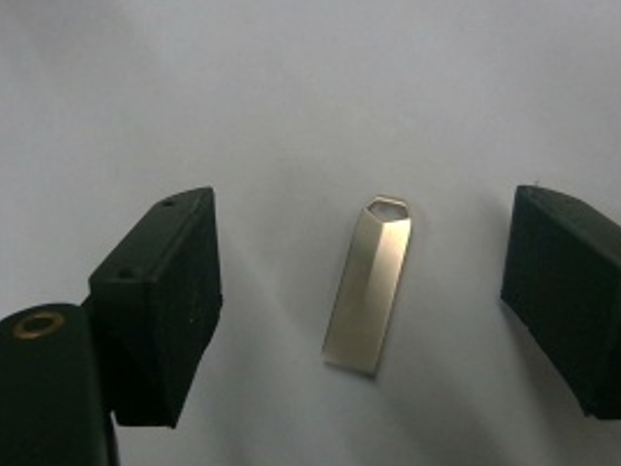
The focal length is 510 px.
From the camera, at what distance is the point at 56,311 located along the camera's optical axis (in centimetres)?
7.1

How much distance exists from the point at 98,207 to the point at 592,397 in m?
0.12

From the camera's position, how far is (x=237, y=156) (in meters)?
0.13

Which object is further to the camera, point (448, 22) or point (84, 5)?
point (84, 5)

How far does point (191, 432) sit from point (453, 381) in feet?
0.20

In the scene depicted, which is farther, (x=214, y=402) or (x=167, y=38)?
(x=167, y=38)

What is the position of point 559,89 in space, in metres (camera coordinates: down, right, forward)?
(-0.033, 0.057, 0.112)

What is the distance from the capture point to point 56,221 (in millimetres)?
139

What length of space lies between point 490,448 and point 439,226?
4.7 centimetres

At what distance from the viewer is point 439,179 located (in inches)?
4.50

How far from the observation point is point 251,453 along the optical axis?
11.0 cm

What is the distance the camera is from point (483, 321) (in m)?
0.10

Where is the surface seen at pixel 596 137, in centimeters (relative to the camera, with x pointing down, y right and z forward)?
(-2.1, 6.3, 10.8)

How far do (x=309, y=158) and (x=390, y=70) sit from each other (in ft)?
0.10

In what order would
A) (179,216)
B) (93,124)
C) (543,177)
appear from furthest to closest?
(93,124), (543,177), (179,216)

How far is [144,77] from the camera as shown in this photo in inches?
5.64

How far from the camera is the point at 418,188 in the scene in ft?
0.38

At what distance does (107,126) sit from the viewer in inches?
5.61

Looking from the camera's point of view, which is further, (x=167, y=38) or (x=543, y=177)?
(x=167, y=38)

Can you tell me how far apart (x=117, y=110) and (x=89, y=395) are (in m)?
0.11

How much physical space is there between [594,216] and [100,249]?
0.374 ft

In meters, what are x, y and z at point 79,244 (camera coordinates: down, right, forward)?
(0.003, -0.061, 0.135)

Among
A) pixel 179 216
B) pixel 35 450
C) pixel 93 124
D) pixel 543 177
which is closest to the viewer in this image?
pixel 35 450
